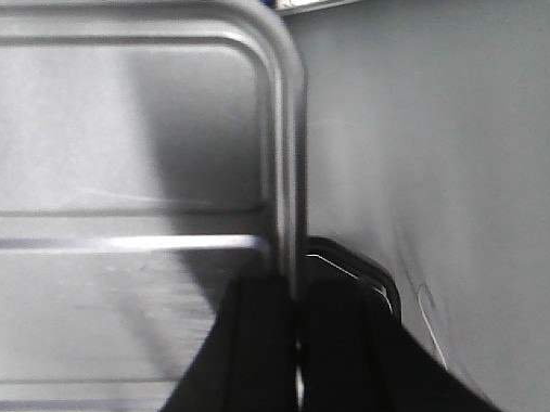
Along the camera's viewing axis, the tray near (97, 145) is 0.117m out.
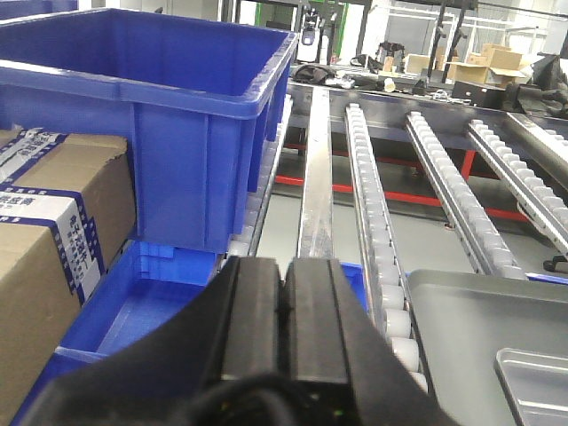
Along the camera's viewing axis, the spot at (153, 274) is 1.199m out.
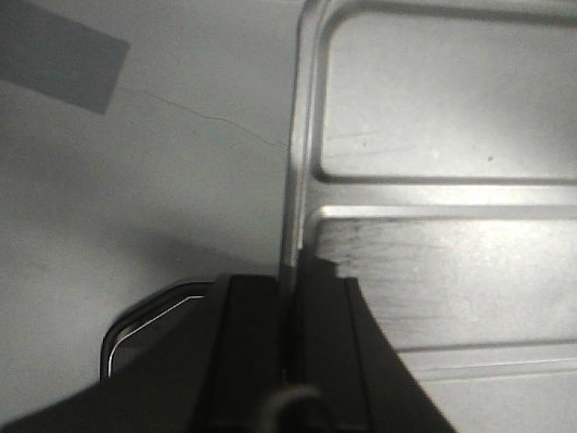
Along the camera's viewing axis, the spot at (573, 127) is 0.156m out.
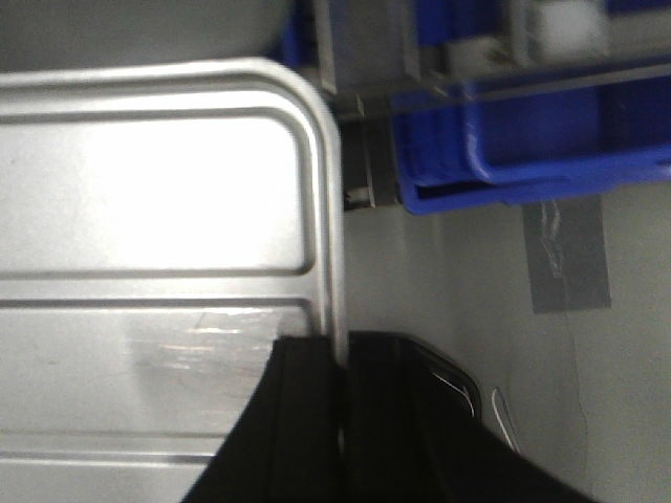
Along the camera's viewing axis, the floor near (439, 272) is 0.946m out.
